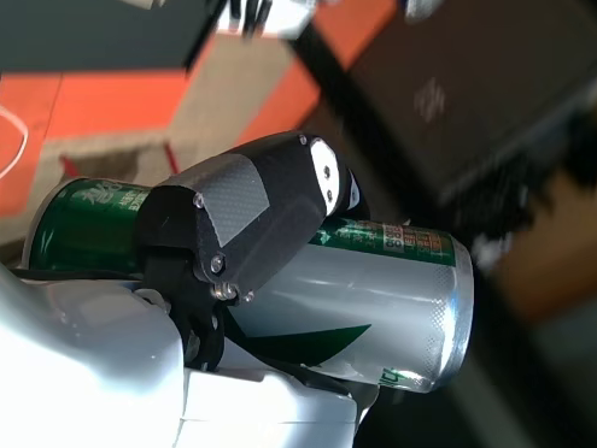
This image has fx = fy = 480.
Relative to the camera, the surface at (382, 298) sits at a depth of 127 millimetres.
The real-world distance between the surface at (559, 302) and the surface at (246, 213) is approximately 2305 millimetres.
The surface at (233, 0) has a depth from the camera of 390 millimetres.
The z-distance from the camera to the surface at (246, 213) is 102 millimetres.
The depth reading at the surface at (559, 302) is 2067 millimetres.
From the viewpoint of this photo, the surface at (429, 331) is 125 millimetres away.
